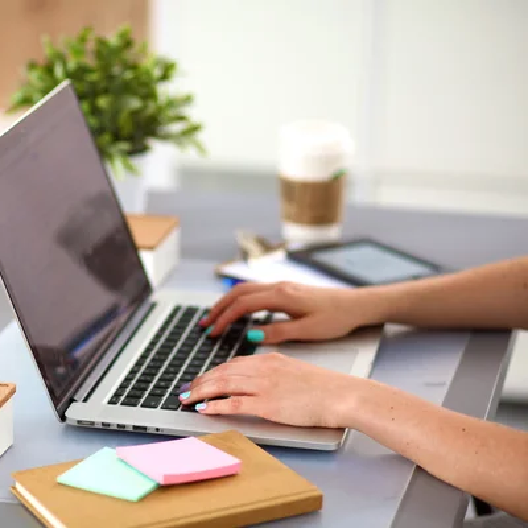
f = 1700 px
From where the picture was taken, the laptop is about one hundred seventy-two centimetres away.
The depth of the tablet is one hundred ninety-three centimetres.
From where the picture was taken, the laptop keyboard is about one hundred sixty-four centimetres away.
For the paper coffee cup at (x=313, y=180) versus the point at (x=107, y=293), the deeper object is the paper coffee cup at (x=313, y=180).
